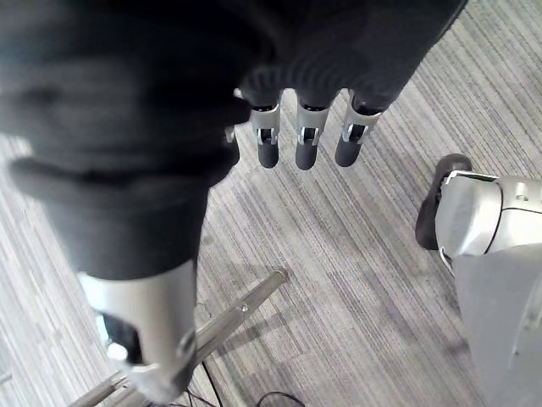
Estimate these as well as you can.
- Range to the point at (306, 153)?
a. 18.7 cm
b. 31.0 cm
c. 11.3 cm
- a
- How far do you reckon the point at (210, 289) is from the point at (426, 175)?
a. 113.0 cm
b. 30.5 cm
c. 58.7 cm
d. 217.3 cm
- c
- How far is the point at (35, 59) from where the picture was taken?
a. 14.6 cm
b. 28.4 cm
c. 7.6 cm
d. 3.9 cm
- d
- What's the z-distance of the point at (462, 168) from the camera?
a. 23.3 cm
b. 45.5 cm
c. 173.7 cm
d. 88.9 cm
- b
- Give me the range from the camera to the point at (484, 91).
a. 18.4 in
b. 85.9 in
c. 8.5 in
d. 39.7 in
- a
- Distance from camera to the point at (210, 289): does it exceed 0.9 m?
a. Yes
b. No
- b
